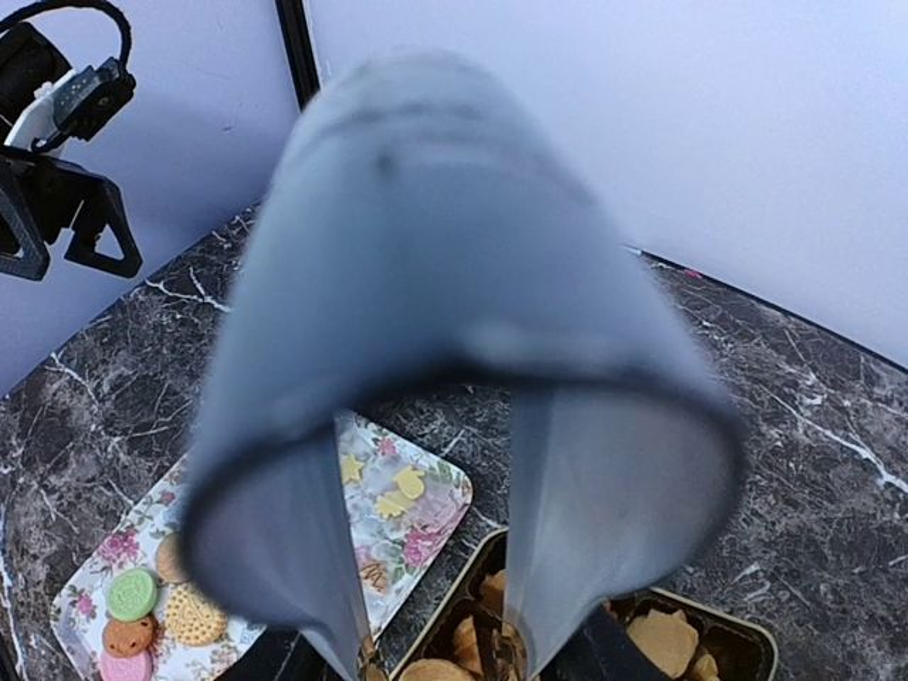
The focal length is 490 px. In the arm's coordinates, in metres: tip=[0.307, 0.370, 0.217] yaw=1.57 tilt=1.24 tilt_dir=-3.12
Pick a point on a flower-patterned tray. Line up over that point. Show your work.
Flower-patterned tray: pixel (399, 545)
Spot straight below the gripper: below the picture
Offset right in the picture ≈ -0.043 m
Offset up in the picture ≈ 0.090 m
Picture right, in the arm's axes = (cos(yaw), sin(yaw)) = (cos(1.57), sin(1.57)) = (0.001, 1.000)
Picture up, in the arm's axes = (-sin(yaw), cos(yaw)) = (-1.000, 0.001)
Move = offset right × picture right + offset up × picture up = -0.043 × (0.001, 1.000) + 0.090 × (-1.000, 0.001) = (-0.090, -0.043) m
Goal = tip + move = (0.307, 0.370) + (-0.090, -0.043) = (0.217, 0.327) m
Length of the move = √((-0.090)² + (-0.043)²) = 0.100 m
Lined up before the move (within 0.02 m)? 0.100 ≥ 0.02, so no
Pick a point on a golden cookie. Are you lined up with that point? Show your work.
Golden cookie: pixel (193, 617)
Spot straight below the gripper: below the picture
Offset right in the picture ≈ -0.178 m
Offset up in the picture ≈ 0.024 m
Picture right, in the arm's axes = (cos(yaw), sin(yaw)) = (cos(1.57), sin(1.57)) = (0.001, 1.000)
Picture up, in the arm's axes = (-sin(yaw), cos(yaw)) = (-1.000, 0.001)
Move = offset right × picture right + offset up × picture up = -0.178 × (0.001, 1.000) + 0.024 × (-1.000, 0.001) = (-0.024, -0.178) m
Goal = tip + move = (0.307, 0.370) + (-0.024, -0.178) = (0.283, 0.192) m
Length of the move = √((-0.024)² + (-0.178)²) = 0.180 m
Lined up (within 0.02 m)? 0.180 ≥ 0.02, so no
